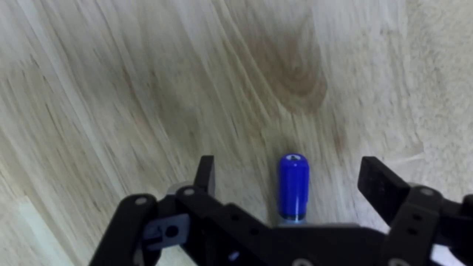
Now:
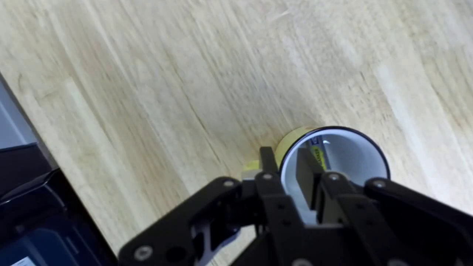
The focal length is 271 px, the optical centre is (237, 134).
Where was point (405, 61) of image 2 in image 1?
out of view
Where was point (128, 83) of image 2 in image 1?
hidden
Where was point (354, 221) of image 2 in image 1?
on the gripper
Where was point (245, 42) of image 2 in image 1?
[337, 190]
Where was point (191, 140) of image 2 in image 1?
out of view
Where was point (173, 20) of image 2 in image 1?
[225, 138]
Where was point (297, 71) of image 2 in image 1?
hidden
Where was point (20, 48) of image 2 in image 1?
out of view
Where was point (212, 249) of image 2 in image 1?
on the gripper
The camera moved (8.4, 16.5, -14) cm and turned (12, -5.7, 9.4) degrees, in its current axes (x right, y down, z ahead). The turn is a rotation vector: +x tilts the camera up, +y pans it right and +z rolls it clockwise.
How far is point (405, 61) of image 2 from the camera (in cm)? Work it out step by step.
Match in image 1: out of view, so can't triangulate
Depth by eye: about 30.4 cm
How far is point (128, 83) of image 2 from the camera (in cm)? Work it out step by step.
Match in image 1: hidden, so can't triangulate
Depth by eye: about 31.3 cm
